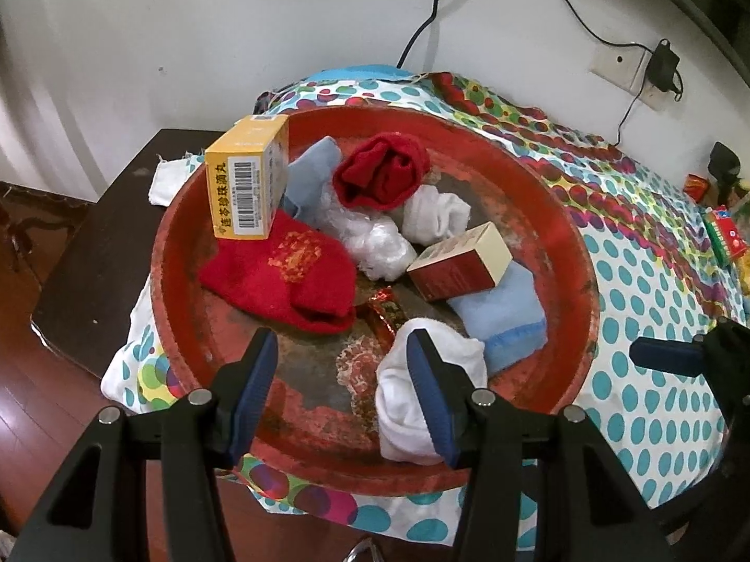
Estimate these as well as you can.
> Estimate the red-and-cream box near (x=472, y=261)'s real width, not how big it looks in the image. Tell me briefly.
The red-and-cream box near (x=472, y=261): about 3.6 centimetres.
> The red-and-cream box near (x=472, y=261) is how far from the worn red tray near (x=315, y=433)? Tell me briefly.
Just about 13.2 centimetres.
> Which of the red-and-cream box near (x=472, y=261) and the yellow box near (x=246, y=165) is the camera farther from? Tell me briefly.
That would be the red-and-cream box.
